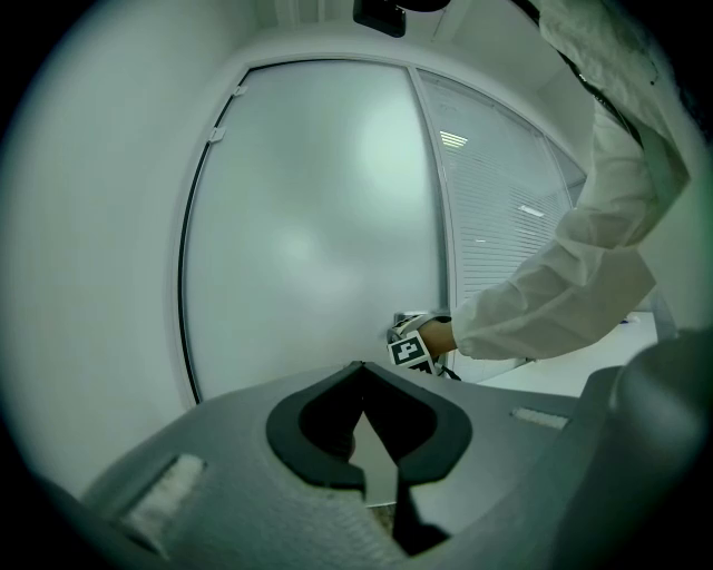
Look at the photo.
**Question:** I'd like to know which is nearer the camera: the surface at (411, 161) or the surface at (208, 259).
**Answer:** surface at (208, 259)

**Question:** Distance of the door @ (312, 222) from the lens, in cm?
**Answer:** 46.9

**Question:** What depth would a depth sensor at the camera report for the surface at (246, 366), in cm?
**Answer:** 43.6

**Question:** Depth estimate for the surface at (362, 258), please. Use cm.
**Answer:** 48.3

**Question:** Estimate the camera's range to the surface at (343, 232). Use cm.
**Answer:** 47.9

